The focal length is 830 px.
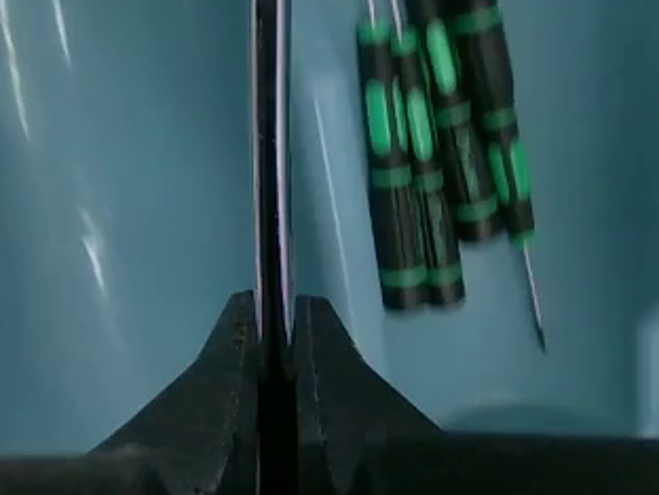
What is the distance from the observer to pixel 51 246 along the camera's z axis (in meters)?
0.248

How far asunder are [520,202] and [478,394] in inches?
3.28

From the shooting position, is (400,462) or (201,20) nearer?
(400,462)

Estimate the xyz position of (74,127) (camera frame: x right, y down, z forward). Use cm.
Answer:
(-7.5, -3.5, 24.0)

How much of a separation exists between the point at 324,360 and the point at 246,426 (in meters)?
0.021

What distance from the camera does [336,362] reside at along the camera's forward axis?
0.353 feet

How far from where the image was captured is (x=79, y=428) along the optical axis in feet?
0.890

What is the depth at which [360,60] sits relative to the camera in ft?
0.877

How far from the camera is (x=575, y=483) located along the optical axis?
35 mm

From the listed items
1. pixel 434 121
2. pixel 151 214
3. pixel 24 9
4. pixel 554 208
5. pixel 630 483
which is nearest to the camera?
pixel 630 483

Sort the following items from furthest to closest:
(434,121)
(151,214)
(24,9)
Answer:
(434,121)
(151,214)
(24,9)

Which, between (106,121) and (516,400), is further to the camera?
(516,400)

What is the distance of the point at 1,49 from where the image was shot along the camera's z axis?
0.735ft

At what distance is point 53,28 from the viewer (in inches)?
8.98

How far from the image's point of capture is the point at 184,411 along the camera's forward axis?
0.092 metres

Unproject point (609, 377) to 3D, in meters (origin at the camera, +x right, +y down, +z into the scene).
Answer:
(0.103, 0.047, 0.316)

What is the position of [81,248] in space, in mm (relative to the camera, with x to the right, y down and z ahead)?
(-76, 0, 253)

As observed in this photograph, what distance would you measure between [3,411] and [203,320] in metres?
0.068

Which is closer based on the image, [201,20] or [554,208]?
[201,20]

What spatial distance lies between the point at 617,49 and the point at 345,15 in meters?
0.086

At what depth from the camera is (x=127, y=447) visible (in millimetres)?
81

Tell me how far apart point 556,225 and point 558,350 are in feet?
0.175

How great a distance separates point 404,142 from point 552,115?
54 mm
